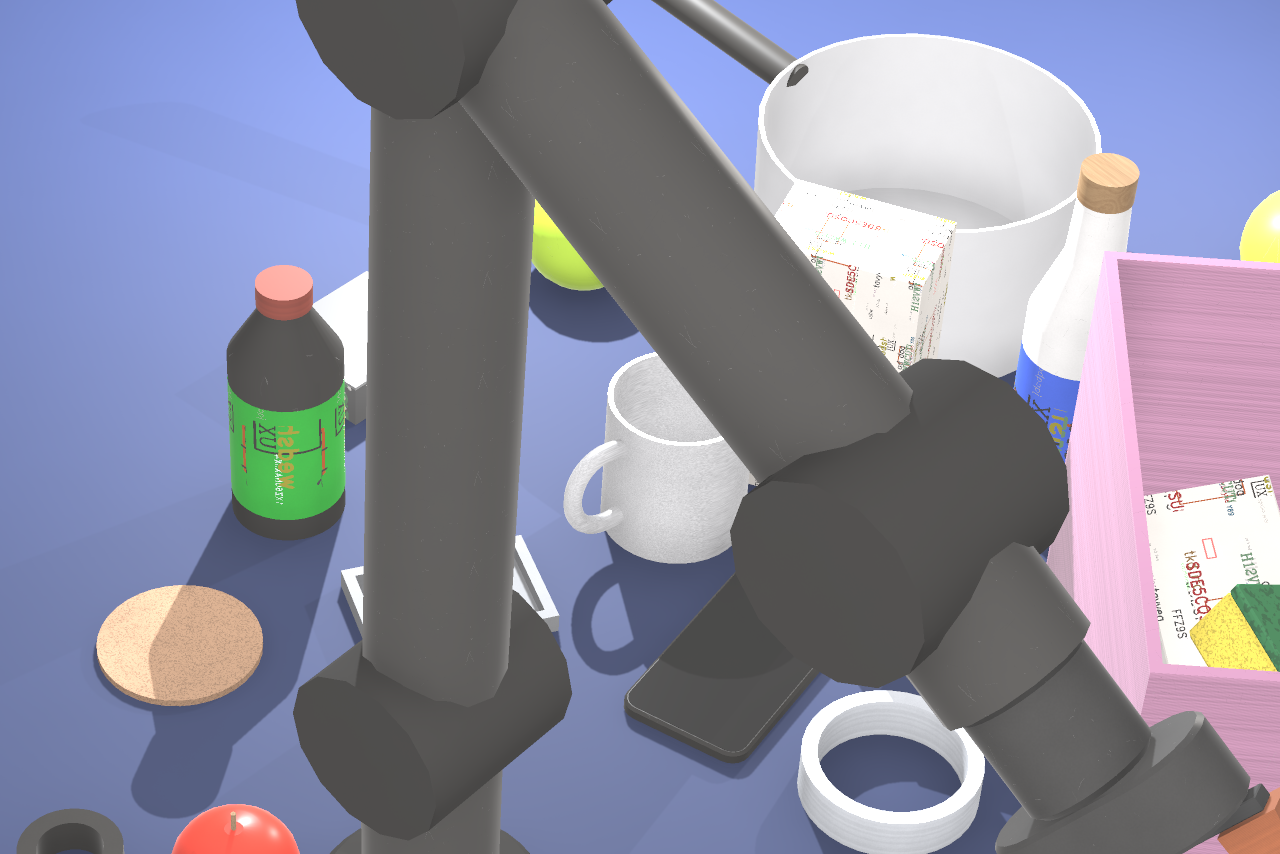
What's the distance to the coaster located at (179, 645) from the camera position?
1.67 meters
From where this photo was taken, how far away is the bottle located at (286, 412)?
1.68 meters
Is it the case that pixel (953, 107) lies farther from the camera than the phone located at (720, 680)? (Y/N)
Y
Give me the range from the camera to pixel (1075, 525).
1.65 meters
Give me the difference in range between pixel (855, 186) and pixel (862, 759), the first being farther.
0.37 meters
